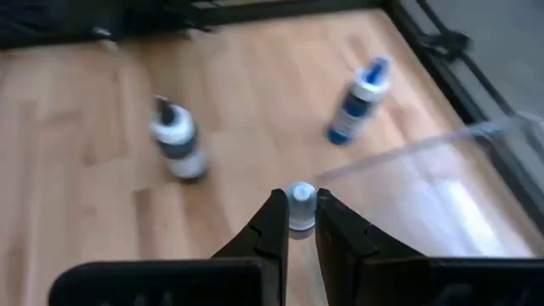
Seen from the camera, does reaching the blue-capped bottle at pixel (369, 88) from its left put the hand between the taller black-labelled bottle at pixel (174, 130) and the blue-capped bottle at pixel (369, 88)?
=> yes
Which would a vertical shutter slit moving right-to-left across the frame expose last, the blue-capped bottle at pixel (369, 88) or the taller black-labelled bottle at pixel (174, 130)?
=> the taller black-labelled bottle
